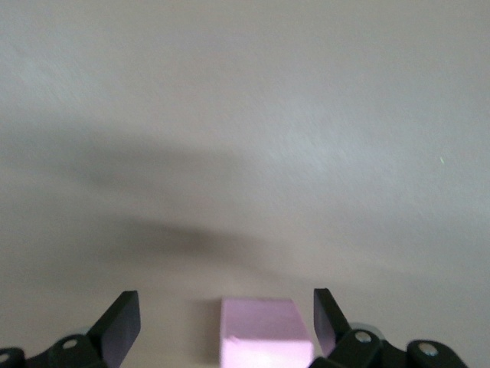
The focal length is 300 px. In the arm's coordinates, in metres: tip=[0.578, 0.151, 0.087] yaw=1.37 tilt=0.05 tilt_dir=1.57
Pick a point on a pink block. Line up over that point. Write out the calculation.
Pink block: at (264, 333)
Going straight down, the gripper lands at: (227, 243)
Offset right in the image: about 0.027 m
Offset up in the image: about -0.060 m
Image right, in the arm's axes = (cos(yaw), sin(yaw)) = (cos(1.37), sin(1.37)) = (0.199, 0.980)
Image up, in the arm's axes = (-sin(yaw), cos(yaw)) = (-0.980, 0.199)
Move = offset right * image right + offset up * image up = 0.027 * (0.199, 0.980) + (-0.060) * (-0.980, 0.199) = (0.064, 0.015) m
Goal = tip + move = (0.578, 0.151) + (0.064, 0.015) = (0.642, 0.166) m
Distance to move = sqrt(0.064^2 + 0.015^2) = 0.066 m
Lined up before moving (within 0.02 m)? 0.066 >= 0.02, so no
